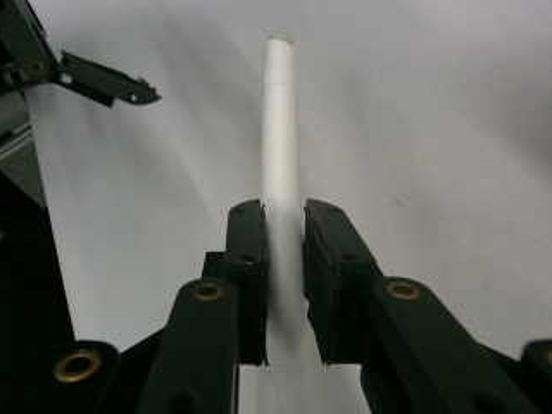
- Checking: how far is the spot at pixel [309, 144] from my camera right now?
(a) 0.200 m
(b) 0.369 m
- (a) 0.200 m
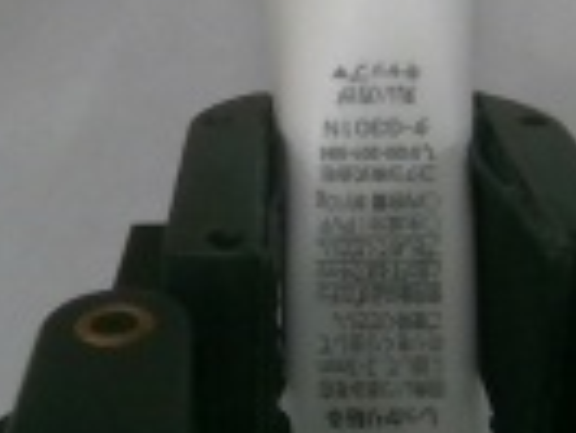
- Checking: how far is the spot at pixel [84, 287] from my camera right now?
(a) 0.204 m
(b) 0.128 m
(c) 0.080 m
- (b) 0.128 m
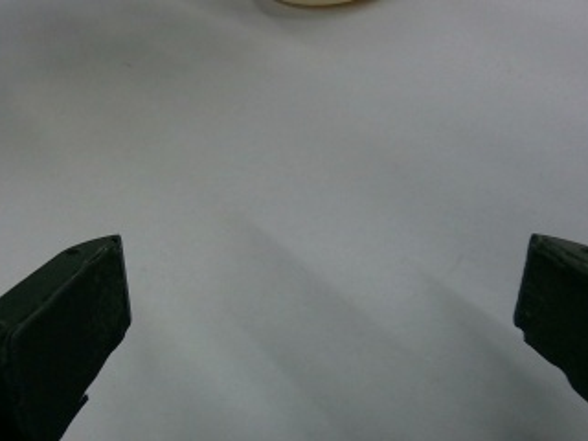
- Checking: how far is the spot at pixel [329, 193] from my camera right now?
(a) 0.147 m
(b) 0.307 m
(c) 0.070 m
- (a) 0.147 m
